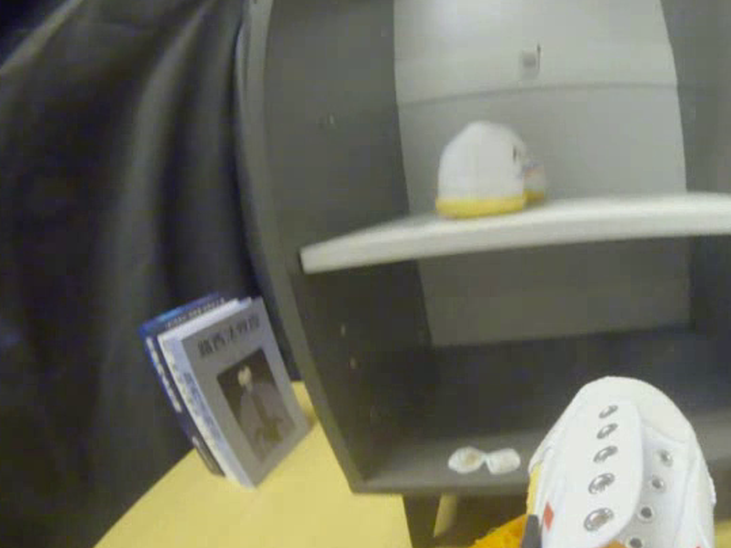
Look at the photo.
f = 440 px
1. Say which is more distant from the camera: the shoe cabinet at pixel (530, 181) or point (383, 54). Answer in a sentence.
I'd go with point (383, 54).
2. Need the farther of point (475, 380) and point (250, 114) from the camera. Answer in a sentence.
Point (475, 380) is more distant.
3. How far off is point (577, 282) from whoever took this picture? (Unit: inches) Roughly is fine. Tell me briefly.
19 in.
